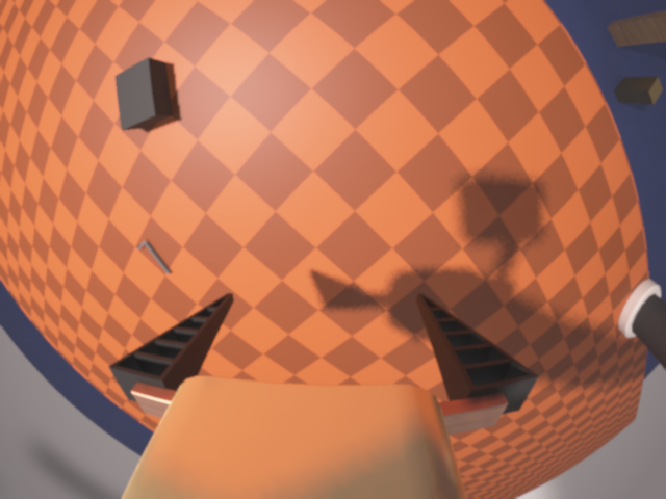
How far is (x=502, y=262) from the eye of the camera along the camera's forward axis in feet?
0.71

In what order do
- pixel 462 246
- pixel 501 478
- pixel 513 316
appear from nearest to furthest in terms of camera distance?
pixel 462 246, pixel 513 316, pixel 501 478

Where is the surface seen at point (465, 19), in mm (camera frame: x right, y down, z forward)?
(96, -167, 140)

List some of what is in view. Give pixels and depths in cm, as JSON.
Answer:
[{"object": "block", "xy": [143, 94], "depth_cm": 14.8}, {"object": "hex key", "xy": [154, 254], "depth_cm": 22.3}]

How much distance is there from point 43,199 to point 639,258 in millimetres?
740

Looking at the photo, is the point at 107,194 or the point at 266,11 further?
the point at 107,194

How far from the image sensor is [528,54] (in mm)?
144

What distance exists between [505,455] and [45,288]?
86.2 centimetres

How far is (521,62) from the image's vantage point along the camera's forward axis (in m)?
0.15

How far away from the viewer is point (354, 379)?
277mm

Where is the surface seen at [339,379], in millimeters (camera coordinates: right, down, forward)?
(7, 138, 277)

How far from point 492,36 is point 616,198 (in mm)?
205

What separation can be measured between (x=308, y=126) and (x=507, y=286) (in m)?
0.22

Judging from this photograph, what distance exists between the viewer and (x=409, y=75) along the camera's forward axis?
6.40 inches

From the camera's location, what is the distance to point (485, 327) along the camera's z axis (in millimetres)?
244

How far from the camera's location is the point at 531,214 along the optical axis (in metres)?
0.20

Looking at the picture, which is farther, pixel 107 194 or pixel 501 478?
pixel 501 478

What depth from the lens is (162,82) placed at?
0.16m
